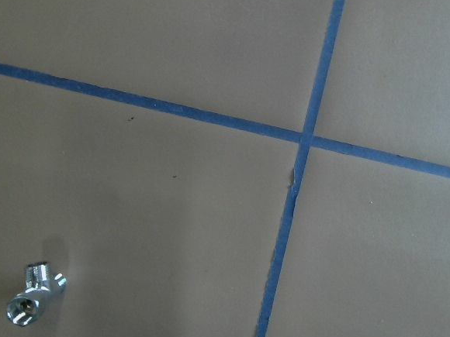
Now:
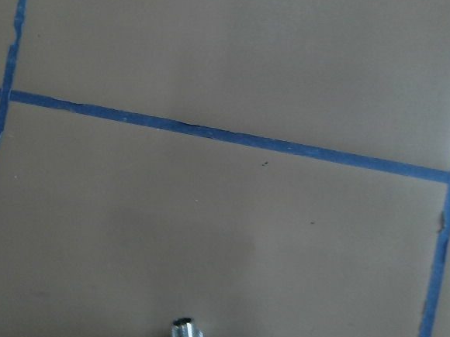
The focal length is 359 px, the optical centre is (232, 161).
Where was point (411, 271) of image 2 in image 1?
[263, 223]
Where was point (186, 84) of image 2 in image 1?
[56, 38]
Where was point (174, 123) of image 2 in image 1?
[43, 76]
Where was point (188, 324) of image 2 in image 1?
[43, 266]
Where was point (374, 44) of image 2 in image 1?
[237, 9]
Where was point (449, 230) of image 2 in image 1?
[298, 186]
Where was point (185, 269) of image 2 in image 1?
[50, 217]
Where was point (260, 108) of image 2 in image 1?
[127, 65]
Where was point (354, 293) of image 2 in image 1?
[210, 242]
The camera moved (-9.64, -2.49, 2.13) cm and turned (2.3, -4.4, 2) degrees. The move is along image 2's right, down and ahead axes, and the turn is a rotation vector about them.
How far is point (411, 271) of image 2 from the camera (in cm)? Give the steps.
Same point in image 1: (263, 223)
Lens distortion: small
Corrected for the turn = (263, 223) rotated by (-2.3, 4.4, -2) degrees = (294, 237)
Shift in x = 294 - 411 = -117 px
Pixels from centre = 294 - 232 = 62 px
Depth = (focal length · move right - pixels from centre · move ahead) / shift = (359 · (-9.64) - 62 · 2.13) / (-117) = (-3460.76 - 132.06) / (-117) = -3592.82 / (-117) = 30.7 cm
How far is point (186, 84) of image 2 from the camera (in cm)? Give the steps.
Same point in image 1: (56, 38)
Lens distortion: small
Corrected for the turn = (56, 38) rotated by (-2.3, 4.4, -2) degrees = (87, 63)
Shift in x = 87 - 186 = -99 px
Pixels from centre = 87 - 232 = -145 px
Depth = (focal length · move right - pixels from centre · move ahead) / shift = (359 · (-9.64) - (-145) · 2.13) / (-99) = (-3460.76 - (-308.85)) / (-99) = -3151.91 / (-99) = 31.8 cm
